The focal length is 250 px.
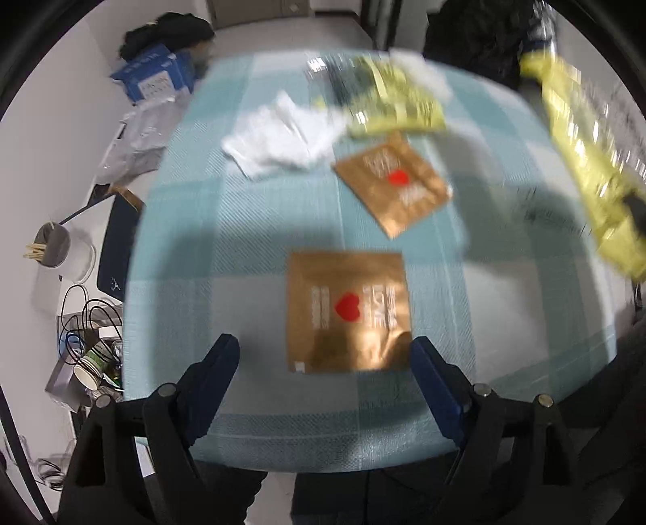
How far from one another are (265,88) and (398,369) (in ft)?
0.798

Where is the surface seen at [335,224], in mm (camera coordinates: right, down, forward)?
(7, -29, 137)

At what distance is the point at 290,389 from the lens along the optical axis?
0.367 feet

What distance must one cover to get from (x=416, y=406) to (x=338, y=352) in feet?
0.171

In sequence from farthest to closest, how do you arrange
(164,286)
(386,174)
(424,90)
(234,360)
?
(424,90)
(386,174)
(164,286)
(234,360)

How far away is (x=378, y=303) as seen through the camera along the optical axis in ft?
0.402

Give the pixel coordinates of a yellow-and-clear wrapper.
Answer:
[388,97]

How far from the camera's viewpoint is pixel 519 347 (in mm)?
118

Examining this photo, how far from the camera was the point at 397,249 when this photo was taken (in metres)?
0.134

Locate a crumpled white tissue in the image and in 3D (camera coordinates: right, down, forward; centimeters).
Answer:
(278, 139), at (-2.6, -8.1, 13.1)

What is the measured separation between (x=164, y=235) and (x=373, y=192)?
13.2cm

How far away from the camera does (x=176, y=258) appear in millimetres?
129

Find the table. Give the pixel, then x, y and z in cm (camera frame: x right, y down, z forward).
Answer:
(225,250), at (-5.4, -1.4, 13.1)

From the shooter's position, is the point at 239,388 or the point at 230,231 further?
the point at 230,231

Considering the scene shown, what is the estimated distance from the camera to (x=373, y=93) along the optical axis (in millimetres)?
152

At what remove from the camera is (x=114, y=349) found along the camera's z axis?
0.397 metres

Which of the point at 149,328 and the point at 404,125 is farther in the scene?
the point at 404,125

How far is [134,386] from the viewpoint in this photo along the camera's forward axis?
0.106m

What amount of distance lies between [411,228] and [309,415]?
0.382ft

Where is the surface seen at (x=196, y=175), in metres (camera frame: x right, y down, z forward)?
(-0.087, -0.068, 0.145)
